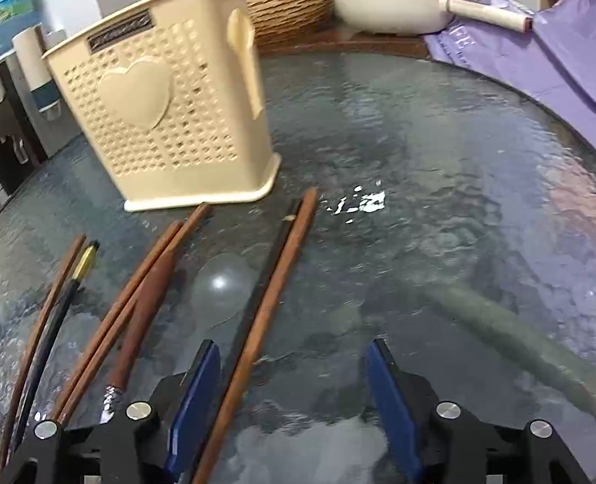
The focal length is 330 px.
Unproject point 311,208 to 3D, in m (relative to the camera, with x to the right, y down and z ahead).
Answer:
(0.008, -0.022, 0.216)

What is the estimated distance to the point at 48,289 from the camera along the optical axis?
0.21 m

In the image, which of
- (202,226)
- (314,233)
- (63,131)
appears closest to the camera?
(314,233)

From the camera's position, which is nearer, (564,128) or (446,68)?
(564,128)

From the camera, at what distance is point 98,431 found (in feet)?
0.22

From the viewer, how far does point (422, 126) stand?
0.29 meters

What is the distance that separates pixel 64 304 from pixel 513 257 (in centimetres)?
29.9

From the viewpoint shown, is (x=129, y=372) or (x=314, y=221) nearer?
(x=129, y=372)

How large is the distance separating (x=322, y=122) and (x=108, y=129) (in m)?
0.20

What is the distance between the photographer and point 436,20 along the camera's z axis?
1.791ft

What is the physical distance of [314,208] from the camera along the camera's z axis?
0.22 m

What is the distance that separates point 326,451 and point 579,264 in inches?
7.33

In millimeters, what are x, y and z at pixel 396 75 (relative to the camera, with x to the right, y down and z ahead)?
(137, -234, 412)

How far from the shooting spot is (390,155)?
26.1 centimetres

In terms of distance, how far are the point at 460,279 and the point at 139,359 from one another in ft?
0.59

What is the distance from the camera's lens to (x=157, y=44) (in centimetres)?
15.6

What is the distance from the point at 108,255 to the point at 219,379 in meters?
0.15

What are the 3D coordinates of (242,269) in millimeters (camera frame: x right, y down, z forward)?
(-29, 15, 175)

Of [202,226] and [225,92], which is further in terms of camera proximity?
[202,226]

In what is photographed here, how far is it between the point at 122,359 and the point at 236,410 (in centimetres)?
6.7

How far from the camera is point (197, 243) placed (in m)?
0.22

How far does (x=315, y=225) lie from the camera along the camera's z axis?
21.3 centimetres

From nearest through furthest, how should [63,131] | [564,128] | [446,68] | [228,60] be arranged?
1. [228,60]
2. [564,128]
3. [446,68]
4. [63,131]
